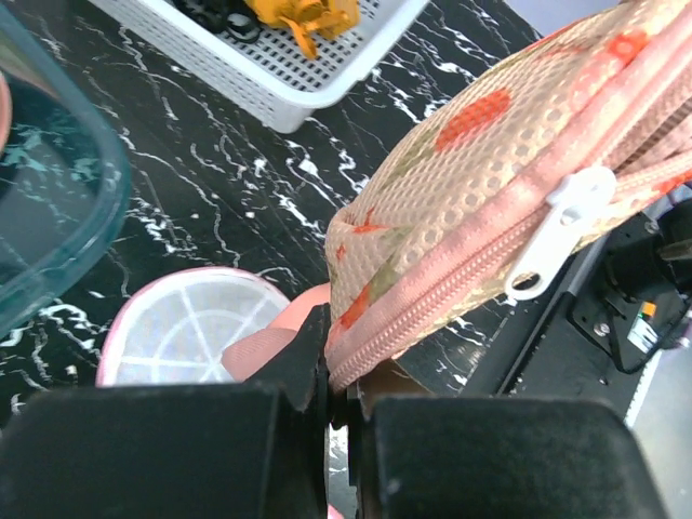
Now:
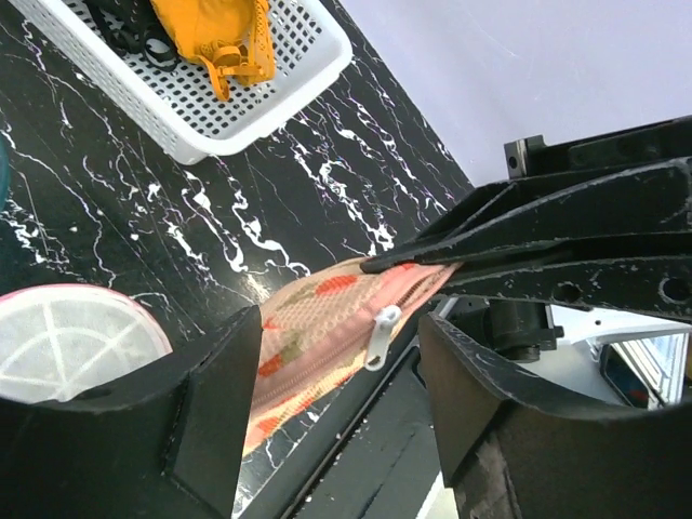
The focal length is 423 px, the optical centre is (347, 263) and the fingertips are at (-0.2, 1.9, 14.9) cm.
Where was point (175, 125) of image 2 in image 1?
[272, 87]
